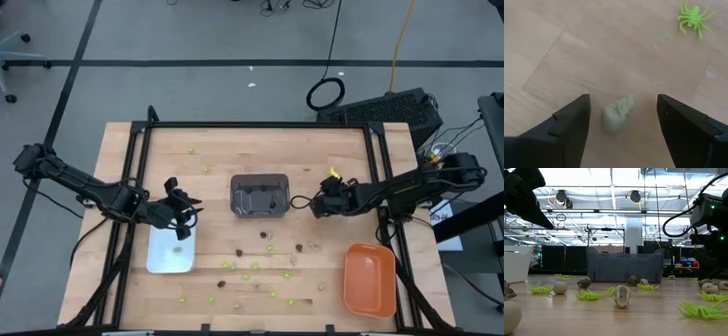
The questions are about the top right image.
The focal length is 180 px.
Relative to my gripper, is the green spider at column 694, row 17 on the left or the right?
right
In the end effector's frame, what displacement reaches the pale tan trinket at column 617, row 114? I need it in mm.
left: 2, down: 10, forward: 0
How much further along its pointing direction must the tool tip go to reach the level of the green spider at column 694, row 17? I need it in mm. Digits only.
45
